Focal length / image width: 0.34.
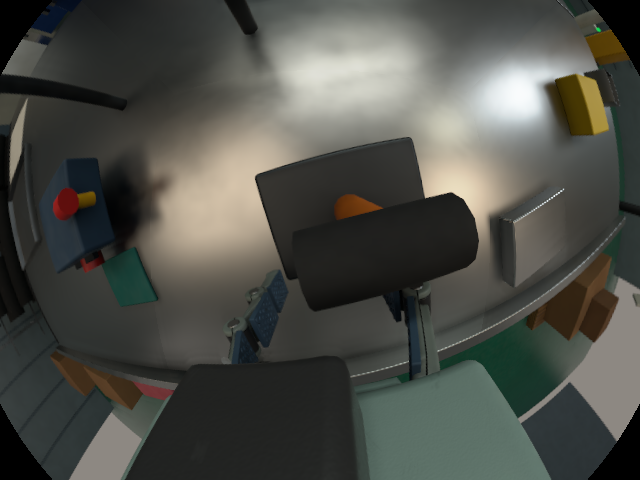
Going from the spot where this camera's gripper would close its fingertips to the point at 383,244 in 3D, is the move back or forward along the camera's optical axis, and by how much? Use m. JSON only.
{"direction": "back", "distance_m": 0.108}

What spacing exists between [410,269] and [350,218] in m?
0.025

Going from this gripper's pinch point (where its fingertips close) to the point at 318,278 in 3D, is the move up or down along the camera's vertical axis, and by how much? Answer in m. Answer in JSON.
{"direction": "up", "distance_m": 0.022}

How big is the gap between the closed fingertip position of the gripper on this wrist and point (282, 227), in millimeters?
57

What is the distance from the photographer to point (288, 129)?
226mm

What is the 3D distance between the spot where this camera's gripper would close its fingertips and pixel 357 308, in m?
0.142

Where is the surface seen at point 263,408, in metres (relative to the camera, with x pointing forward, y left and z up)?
(0.022, 0.007, -0.022)

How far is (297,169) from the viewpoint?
16.7 centimetres

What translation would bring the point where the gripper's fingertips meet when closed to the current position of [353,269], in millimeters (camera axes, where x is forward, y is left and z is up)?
(-108, -5, 24)

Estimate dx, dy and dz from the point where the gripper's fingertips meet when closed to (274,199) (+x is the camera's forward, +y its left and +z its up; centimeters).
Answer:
(0.5, 4.2, 6.6)

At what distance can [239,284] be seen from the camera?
0.279m

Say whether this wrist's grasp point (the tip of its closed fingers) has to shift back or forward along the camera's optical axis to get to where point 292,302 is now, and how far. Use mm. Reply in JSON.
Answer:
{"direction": "forward", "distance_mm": 116}

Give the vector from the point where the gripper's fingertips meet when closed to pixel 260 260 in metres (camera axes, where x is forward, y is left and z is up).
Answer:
(0.100, 0.081, 0.007)

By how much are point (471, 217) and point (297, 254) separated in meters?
0.058

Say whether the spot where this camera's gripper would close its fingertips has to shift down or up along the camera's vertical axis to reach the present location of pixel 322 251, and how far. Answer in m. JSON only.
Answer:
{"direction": "up", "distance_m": 0.029}

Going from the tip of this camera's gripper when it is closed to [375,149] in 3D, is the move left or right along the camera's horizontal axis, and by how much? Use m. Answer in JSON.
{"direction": "right", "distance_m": 0.041}

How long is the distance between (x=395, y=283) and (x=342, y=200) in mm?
97

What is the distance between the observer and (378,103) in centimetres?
21.5

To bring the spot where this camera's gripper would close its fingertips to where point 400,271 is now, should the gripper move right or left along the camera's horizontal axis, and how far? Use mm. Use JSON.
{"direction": "right", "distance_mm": 20}

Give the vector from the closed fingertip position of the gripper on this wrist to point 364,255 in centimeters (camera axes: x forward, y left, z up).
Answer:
(-10.8, -0.8, 2.8)
